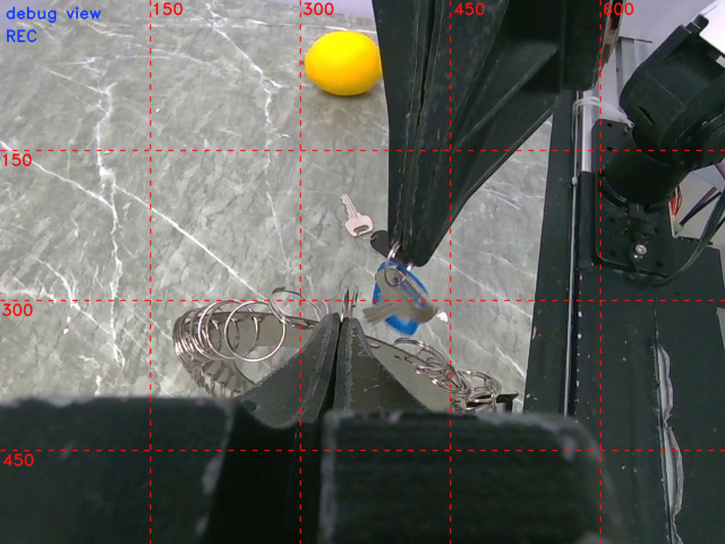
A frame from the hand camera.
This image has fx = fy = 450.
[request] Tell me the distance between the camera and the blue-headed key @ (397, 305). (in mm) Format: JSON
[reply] {"result_mm": 158}
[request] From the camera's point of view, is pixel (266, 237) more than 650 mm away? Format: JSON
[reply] {"result": false}
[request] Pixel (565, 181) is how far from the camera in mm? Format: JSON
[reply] {"result_mm": 456}
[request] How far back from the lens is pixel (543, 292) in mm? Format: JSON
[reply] {"result_mm": 386}
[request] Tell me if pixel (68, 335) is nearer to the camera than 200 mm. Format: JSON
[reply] {"result": false}
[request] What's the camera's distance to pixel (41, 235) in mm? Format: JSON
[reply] {"result_mm": 402}
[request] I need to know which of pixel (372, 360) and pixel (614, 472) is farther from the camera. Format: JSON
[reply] {"result": "pixel (614, 472)"}
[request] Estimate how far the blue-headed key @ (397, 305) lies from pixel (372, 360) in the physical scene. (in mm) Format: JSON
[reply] {"result_mm": 56}
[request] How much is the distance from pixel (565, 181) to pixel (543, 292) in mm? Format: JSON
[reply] {"result_mm": 142}
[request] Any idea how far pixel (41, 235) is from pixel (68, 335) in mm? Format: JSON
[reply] {"result_mm": 115}
